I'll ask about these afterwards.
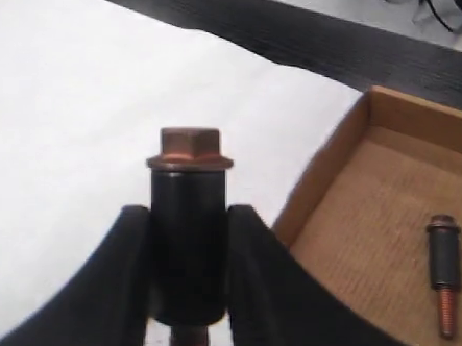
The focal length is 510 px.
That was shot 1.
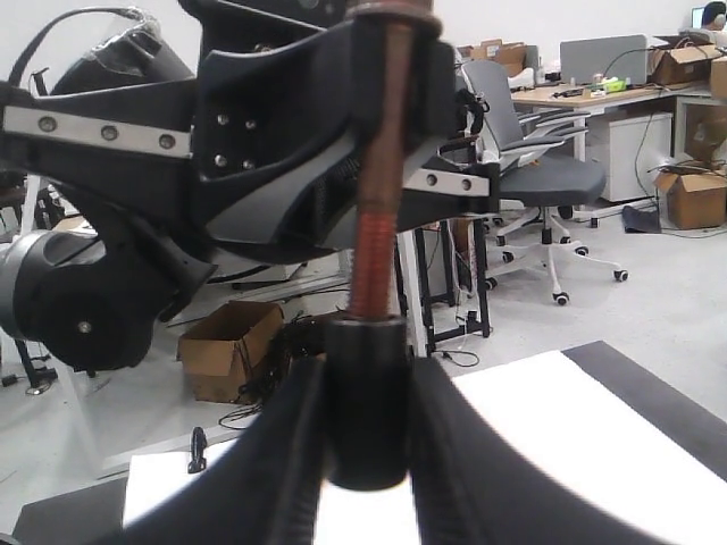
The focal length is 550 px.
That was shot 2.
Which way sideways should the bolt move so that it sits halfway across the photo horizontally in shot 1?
left
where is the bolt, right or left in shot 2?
left
